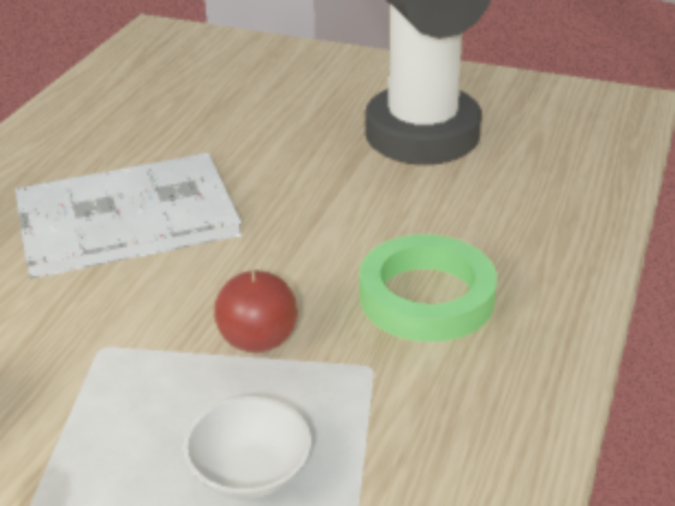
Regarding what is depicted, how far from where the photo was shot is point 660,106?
3.686 ft

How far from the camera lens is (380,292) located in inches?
33.02

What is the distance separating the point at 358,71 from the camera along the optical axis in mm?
1200

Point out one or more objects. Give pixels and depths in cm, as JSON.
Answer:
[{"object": "bowl", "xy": [246, 447], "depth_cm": 73.5}]

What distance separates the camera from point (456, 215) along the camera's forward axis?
965 mm

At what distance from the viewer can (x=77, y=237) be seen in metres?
0.92

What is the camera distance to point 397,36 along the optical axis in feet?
3.25

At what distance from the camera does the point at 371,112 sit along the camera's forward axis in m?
1.05
